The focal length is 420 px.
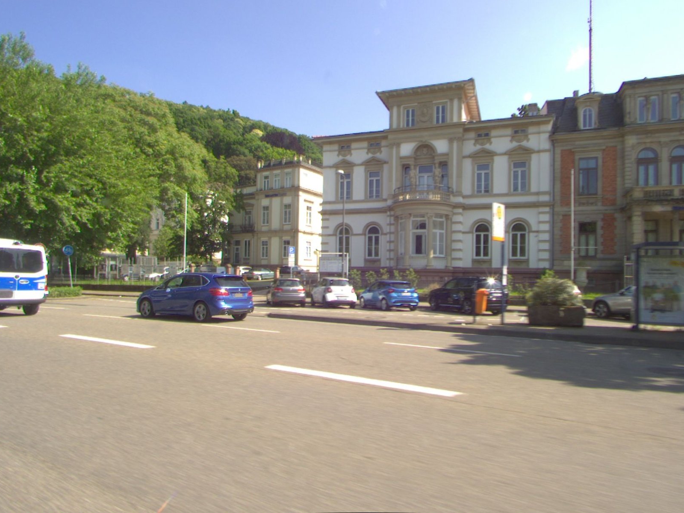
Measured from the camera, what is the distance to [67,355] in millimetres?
7332

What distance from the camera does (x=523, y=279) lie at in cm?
2832

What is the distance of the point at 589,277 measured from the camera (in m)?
26.9

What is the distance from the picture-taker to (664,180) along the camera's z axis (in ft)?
82.9

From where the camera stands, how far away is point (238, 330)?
11.3 metres

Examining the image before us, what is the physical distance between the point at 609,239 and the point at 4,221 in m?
37.6

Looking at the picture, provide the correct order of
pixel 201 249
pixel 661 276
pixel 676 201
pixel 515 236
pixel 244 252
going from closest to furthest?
1. pixel 661 276
2. pixel 676 201
3. pixel 515 236
4. pixel 244 252
5. pixel 201 249

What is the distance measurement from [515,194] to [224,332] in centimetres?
2430

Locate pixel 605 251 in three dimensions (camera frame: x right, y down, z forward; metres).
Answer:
(17.29, -0.32, 26.55)

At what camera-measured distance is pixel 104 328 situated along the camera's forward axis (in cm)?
1107

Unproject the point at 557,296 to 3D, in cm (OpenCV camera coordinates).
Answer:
(636, 112, 1204)

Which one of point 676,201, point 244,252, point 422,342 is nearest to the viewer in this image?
point 422,342

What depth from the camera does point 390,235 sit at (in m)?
31.3

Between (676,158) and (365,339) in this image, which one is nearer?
(365,339)

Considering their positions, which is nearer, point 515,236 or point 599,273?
point 599,273

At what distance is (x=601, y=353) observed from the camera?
8.47 metres

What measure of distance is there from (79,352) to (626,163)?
30232mm

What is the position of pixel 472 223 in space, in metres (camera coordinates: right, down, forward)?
(9.46, -2.26, 29.87)

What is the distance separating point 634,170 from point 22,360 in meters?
31.2

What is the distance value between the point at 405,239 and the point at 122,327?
2060 centimetres

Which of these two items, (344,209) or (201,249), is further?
(201,249)

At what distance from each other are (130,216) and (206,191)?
73.0ft

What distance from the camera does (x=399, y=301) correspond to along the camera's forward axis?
64.1 feet
